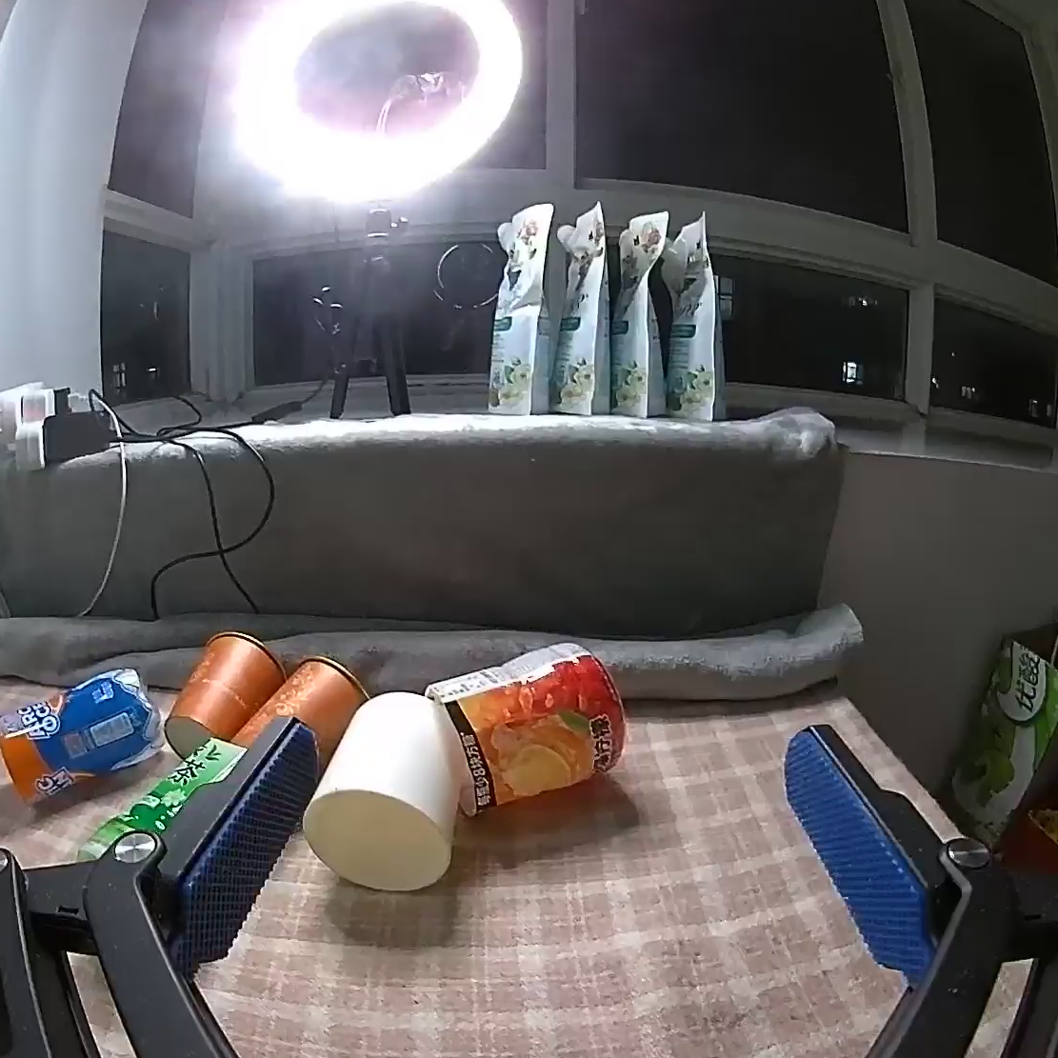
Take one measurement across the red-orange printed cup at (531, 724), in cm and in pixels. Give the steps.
Real size ≈ 7.7 cm
Edges: (512, 660), (552, 790)
Size in pixels = √((552 - 512)² + (790 - 660)²) = 136 px
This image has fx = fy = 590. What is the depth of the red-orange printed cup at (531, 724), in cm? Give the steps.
Distance from the camera = focal length × real size / size in pixels = 590 × 7.7 / 136 = 33.4 cm
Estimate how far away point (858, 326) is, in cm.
117.2
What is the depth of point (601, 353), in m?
0.579
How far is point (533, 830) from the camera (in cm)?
31.3
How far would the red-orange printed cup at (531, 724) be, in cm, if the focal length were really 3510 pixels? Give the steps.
Distance from the camera = focal length × real size / size in pixels = 3510 × 7.7 / 136 = 198.7 cm
